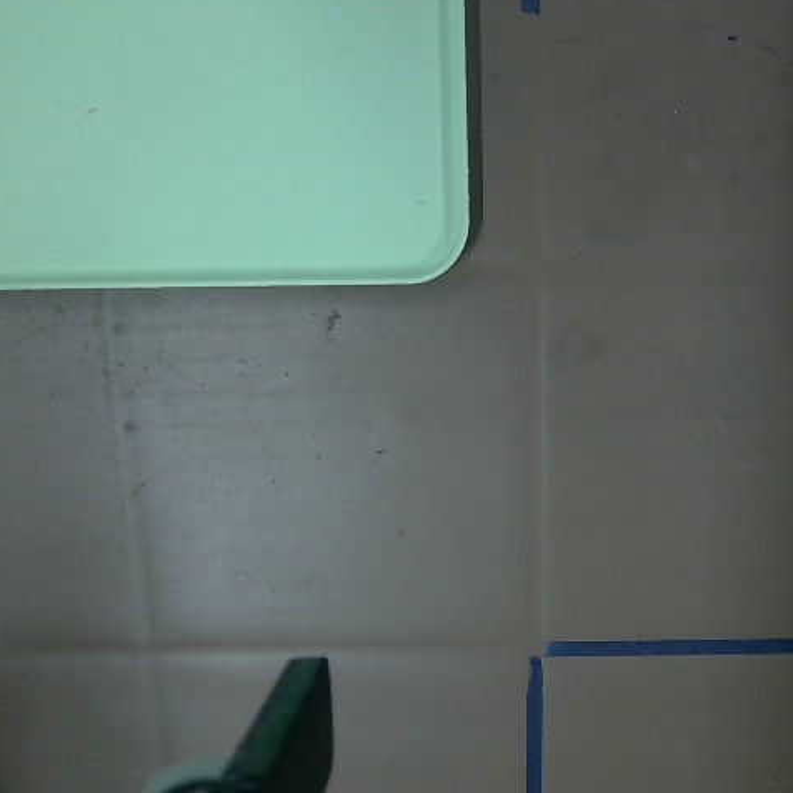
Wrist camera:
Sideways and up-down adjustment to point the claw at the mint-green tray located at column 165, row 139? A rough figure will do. Left 20 cm, then up 17 cm
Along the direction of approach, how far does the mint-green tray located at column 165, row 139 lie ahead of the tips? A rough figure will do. 28 cm
